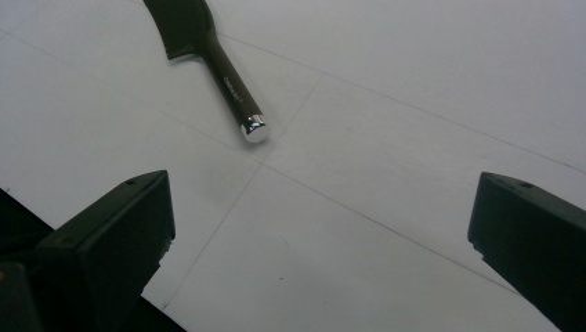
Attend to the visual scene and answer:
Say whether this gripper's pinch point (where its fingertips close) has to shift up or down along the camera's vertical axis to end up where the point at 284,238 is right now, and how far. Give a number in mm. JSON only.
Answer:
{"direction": "down", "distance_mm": 39}

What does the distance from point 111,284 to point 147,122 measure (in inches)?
7.84

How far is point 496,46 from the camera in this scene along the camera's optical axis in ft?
0.79

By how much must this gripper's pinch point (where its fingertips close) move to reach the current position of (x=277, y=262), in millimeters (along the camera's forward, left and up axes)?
(71, 18, -52)

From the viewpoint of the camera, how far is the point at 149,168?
0.22 m

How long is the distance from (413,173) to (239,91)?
0.436 feet

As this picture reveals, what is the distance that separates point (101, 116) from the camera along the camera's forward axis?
0.792 ft

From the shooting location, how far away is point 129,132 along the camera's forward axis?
0.765ft

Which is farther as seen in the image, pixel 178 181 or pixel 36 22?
pixel 36 22

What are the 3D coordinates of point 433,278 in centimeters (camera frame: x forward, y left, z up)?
(17.2, -8.1, -6.5)

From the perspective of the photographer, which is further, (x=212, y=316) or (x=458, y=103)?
(x=458, y=103)

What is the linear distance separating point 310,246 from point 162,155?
127mm

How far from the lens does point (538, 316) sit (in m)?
0.16

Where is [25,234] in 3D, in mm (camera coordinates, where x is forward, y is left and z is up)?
(203, 182, -47)

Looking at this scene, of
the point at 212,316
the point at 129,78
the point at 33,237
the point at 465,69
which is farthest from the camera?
the point at 129,78

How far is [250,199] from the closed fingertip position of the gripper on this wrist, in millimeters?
98

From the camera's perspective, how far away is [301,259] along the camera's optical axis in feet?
0.60

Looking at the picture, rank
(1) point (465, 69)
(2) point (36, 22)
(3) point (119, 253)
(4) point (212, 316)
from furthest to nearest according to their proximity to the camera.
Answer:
(2) point (36, 22) > (1) point (465, 69) > (4) point (212, 316) > (3) point (119, 253)

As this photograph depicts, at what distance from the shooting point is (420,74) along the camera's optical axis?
0.23 metres

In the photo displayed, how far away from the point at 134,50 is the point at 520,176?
0.32m

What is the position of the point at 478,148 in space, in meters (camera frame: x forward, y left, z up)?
(0.204, -0.127, 0.012)

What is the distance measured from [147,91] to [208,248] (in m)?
0.14

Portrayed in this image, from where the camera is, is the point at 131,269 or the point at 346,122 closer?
the point at 131,269

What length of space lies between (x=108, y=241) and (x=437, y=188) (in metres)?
0.19

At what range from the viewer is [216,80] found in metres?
0.23

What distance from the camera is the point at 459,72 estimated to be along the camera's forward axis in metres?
0.23

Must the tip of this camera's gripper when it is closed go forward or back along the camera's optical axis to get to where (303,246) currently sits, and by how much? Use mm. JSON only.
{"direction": "forward", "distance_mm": 73}
